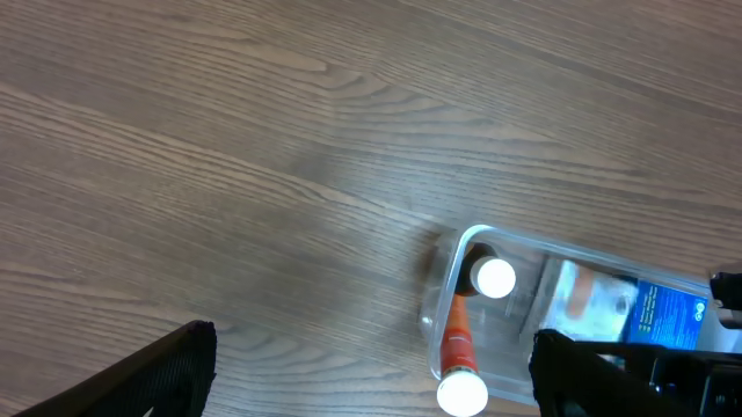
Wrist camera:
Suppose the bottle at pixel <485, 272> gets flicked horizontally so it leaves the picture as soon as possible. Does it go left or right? right
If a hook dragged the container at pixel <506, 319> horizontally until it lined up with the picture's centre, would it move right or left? left
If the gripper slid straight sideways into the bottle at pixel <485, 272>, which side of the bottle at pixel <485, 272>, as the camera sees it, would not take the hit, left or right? right
